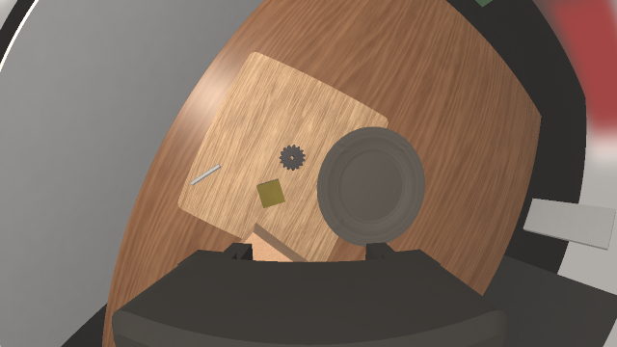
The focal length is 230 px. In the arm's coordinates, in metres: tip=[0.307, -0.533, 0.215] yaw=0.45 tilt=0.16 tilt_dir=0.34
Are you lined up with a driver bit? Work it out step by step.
Driver bit: at (205, 174)
Going straight down, the gripper lands at: (284, 200)
Gap right in the image ≈ -0.150 m
Gap up in the image ≈ 0.050 m
Image right, in the arm's axes = (cos(yaw), sin(yaw)) = (cos(0.45), sin(0.45)) = (0.900, 0.435)
Image up, in the arm's axes = (-sin(yaw), cos(yaw)) = (-0.435, 0.900)
Move = gap right * image right + gap up * image up = -0.150 * (0.900, 0.435) + 0.050 * (-0.435, 0.900) = (-0.157, -0.020) m
Goal = tip + move = (0.307, -0.533) + (-0.157, -0.020) = (0.150, -0.553) m
Length of the move = sqrt((-0.157)^2 + (-0.020)^2) = 0.158 m
Lined up (within 0.02 m)? 0.158 >= 0.02, so no
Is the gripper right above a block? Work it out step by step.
Block: at (270, 193)
Going straight down, the gripper lands at: (284, 200)
Gap right in the image ≈ -0.028 m
Gap up in the image ≈ 0.019 m
Image right, in the arm's axes = (cos(yaw), sin(yaw)) = (cos(0.45), sin(0.45)) = (0.900, 0.435)
Image up, in the arm's axes = (-sin(yaw), cos(yaw)) = (-0.435, 0.900)
Move = gap right * image right + gap up * image up = -0.028 * (0.900, 0.435) + 0.019 * (-0.435, 0.900) = (-0.033, 0.005) m
Goal = tip + move = (0.307, -0.533) + (-0.033, 0.005) = (0.274, -0.528) m
Length of the move = sqrt((-0.033)^2 + 0.005^2) = 0.033 m
Lined up (within 0.02 m)? 0.033 >= 0.02, so no
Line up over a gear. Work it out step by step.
Gear: at (296, 160)
Going straight down, the gripper lands at: (284, 200)
Gap right in the image ≈ 0.020 m
Gap up in the image ≈ 0.076 m
Image right, in the arm's axes = (cos(yaw), sin(yaw)) = (cos(0.45), sin(0.45)) = (0.900, 0.435)
Image up, in the arm's axes = (-sin(yaw), cos(yaw)) = (-0.435, 0.900)
Move = gap right * image right + gap up * image up = 0.020 * (0.900, 0.435) + 0.076 * (-0.435, 0.900) = (-0.015, 0.077) m
Goal = tip + move = (0.307, -0.533) + (-0.015, 0.077) = (0.292, -0.456) m
Length of the move = sqrt((-0.015)^2 + 0.077^2) = 0.078 m
Lined up before the move (within 0.02 m)? 0.078 >= 0.02, so no
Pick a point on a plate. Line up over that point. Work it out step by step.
Plate: at (370, 186)
Going straight down, the gripper lands at: (284, 200)
Gap right in the image ≈ 0.174 m
Gap up in the image ≈ 0.024 m
Image right, in the arm's axes = (cos(yaw), sin(yaw)) = (cos(0.45), sin(0.45)) = (0.900, 0.435)
Image up, in the arm's axes = (-sin(yaw), cos(yaw)) = (-0.435, 0.900)
Move = gap right * image right + gap up * image up = 0.174 * (0.900, 0.435) + 0.024 * (-0.435, 0.900) = (0.146, 0.097) m
Goal = tip + move = (0.307, -0.533) + (0.146, 0.097) = (0.453, -0.436) m
Length of the move = sqrt(0.146^2 + 0.097^2) = 0.175 m
Lined up before the move (within 0.02 m)? 0.175 >= 0.02, so no
